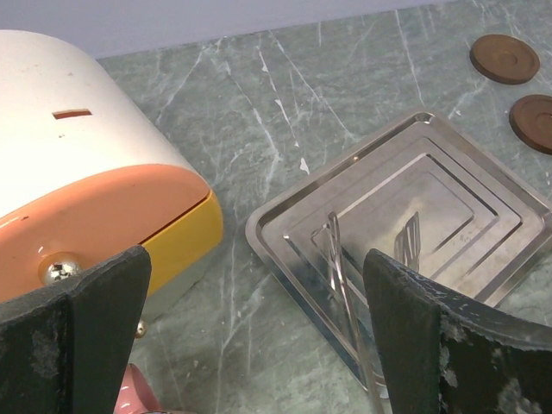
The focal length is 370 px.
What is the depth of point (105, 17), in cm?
55.5
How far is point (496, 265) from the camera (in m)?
0.45
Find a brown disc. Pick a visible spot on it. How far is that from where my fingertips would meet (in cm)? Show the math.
Where the fingertips would meet: pixel (255, 253), depth ≈ 14.9 cm
Brown disc: pixel (504, 58), depth ≈ 61.8 cm
Ahead = object depth - fingertip depth = 61.8 - 14.9 = 46.9 cm
Right of the fingertips ≈ 39.8 cm
Down from the fingertips ≈ -27.1 cm
Distance = √(ahead² + right² + down²) = √(46.9² + 39.8² + (-27.1)²) = 67.2 cm
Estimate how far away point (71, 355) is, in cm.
9.0
